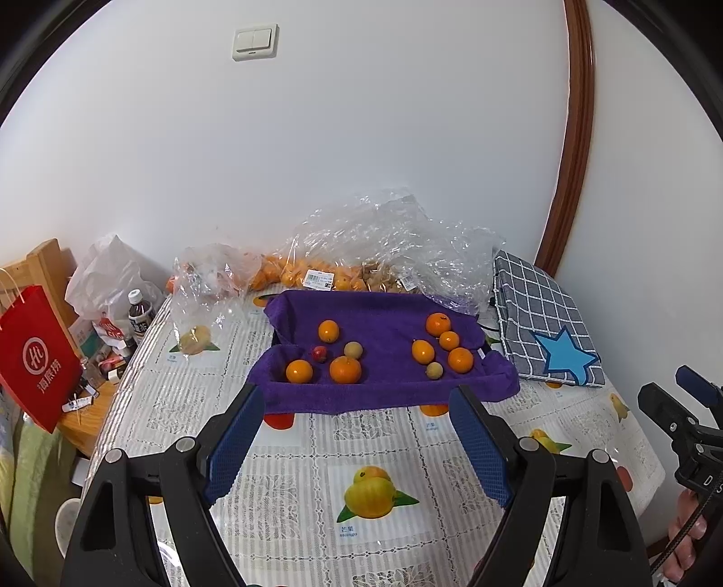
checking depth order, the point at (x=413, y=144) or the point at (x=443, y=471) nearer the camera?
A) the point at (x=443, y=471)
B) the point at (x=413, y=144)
A
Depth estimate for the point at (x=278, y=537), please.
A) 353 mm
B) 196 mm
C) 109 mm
B
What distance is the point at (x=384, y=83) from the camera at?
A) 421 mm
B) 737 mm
A
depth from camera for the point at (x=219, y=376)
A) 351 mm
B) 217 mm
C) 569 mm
A
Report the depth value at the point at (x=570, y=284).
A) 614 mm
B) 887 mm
A
